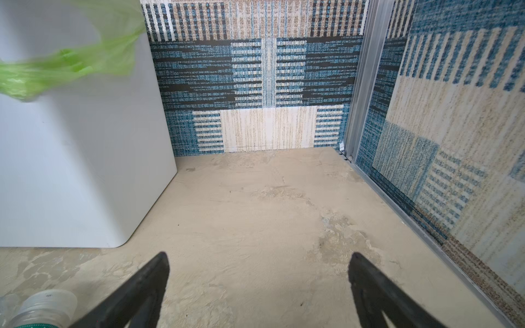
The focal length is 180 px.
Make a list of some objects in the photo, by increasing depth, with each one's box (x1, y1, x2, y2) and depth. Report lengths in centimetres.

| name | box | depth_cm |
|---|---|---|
| white trash bin | [0, 0, 176, 247] | 20.0 |
| green plastic bag | [0, 0, 145, 100] | 24.0 |

